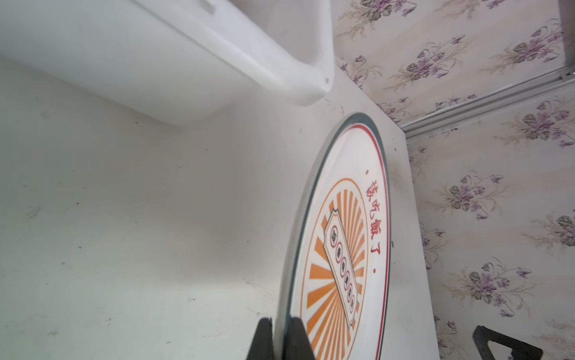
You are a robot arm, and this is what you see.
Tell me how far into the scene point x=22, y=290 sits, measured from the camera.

147 millimeters.

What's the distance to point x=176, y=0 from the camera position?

95 millimeters.

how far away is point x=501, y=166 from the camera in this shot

689 millimeters.

